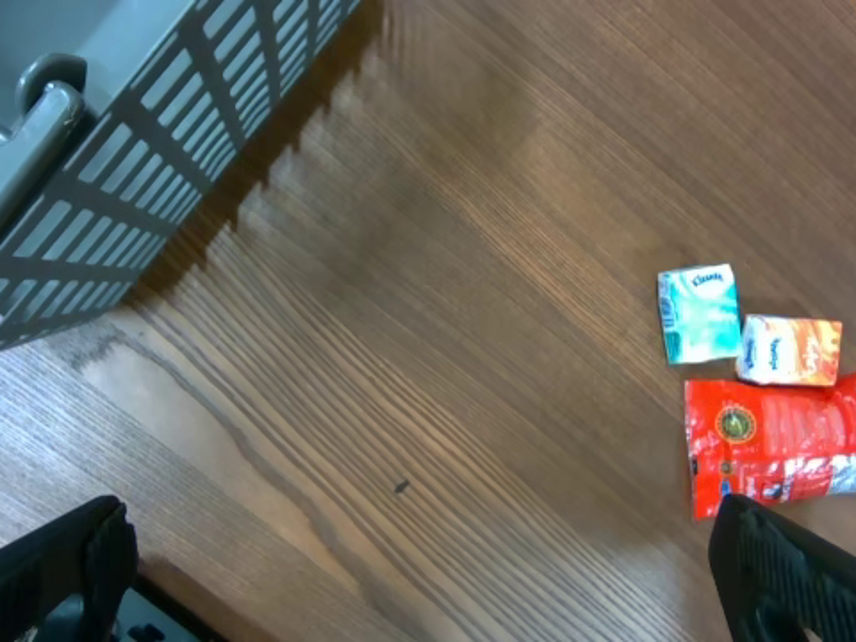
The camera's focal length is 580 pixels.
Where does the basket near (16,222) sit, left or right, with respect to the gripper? Left
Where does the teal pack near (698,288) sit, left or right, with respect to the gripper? Right
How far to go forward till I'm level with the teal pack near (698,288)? Approximately 13.2in
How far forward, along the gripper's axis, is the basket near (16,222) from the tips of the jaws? Approximately 4.5in
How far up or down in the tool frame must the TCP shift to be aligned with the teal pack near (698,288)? 3.8in down
